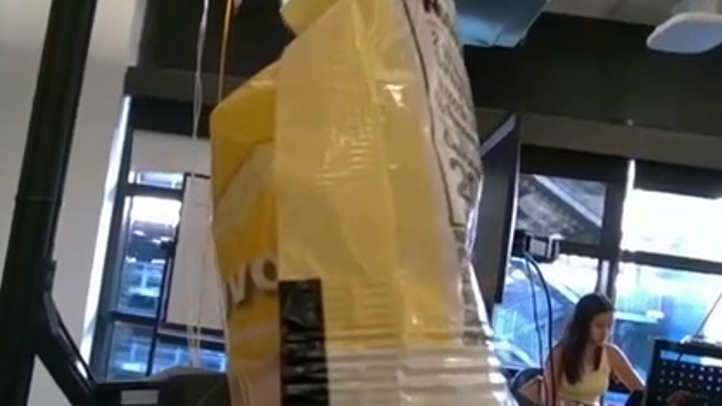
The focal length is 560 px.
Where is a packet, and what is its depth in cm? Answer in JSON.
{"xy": [365, 375], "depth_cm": 6.4}
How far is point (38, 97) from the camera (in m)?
0.564
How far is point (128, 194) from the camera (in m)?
3.253
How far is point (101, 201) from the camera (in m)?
3.084
